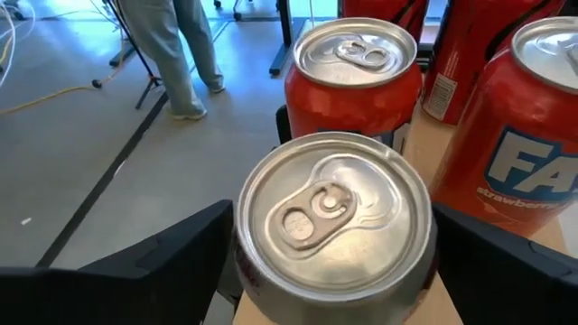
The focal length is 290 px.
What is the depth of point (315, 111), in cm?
12.6
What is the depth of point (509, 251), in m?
0.065
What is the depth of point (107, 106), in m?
1.852
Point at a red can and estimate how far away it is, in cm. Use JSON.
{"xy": [354, 77], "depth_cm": 11.6}
